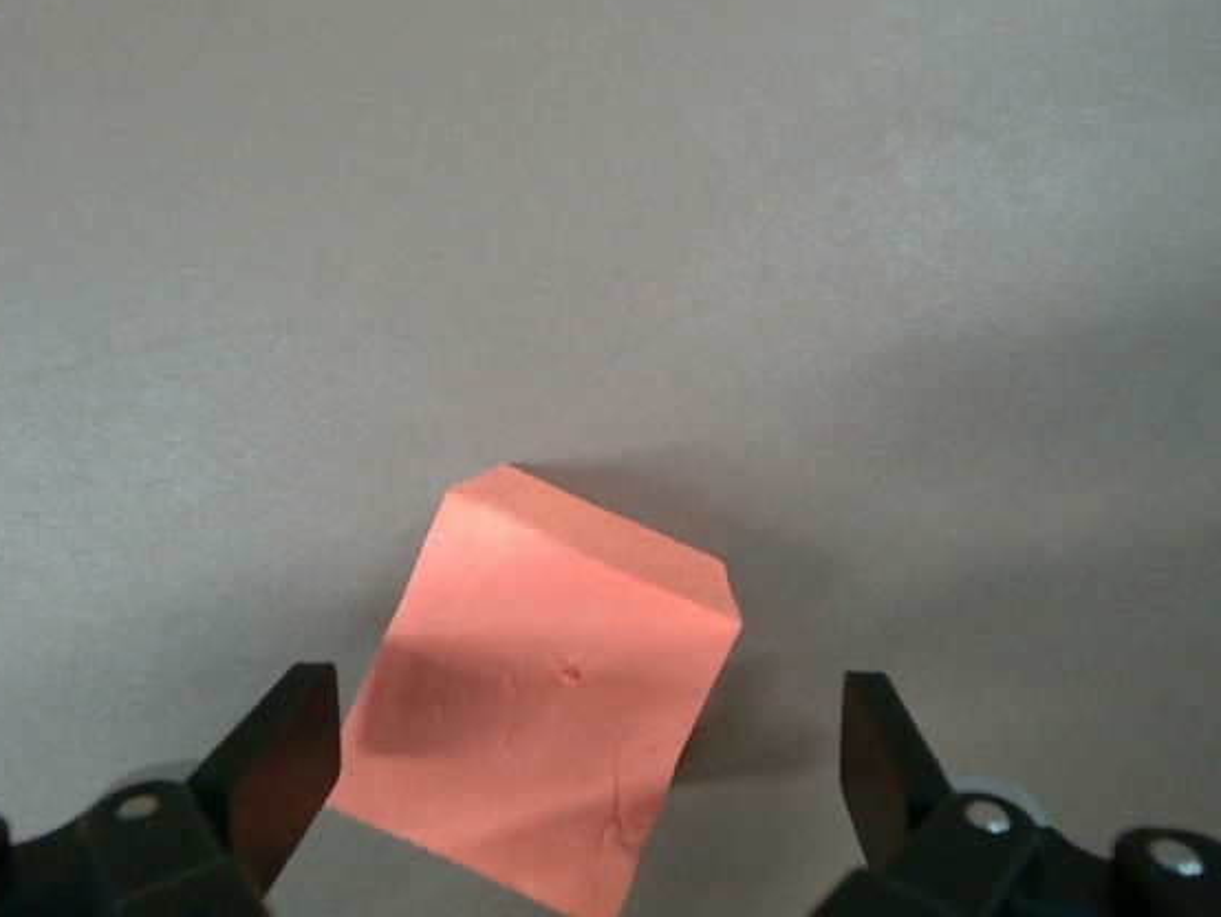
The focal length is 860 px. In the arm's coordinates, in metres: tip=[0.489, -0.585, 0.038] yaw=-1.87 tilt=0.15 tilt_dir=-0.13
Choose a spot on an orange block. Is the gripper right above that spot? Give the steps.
Orange block: at (558, 642)
Where the gripper would land: (592, 720)
Error right in the picture ≈ -0.004 m
Error up in the picture ≈ 0.020 m
Picture right, in the arm's axes = (cos(yaw), sin(yaw)) = (cos(-1.87), sin(-1.87)) = (-0.295, -0.956)
Picture up, in the arm's axes = (-sin(yaw), cos(yaw)) = (0.956, -0.295)
Move = error right * picture right + error up * picture up = -0.004 * (-0.295, -0.956) + 0.020 * (0.956, -0.295) = (0.020, -0.002) m
Target = tip + move = (0.489, -0.585) + (0.020, -0.002) = (0.509, -0.587) m
Length of the move = sqrt(0.020^2 + (-0.002)^2) = 0.02010 m
Lined up (within 0.02 m)? 0.02010 >= 0.02, so no
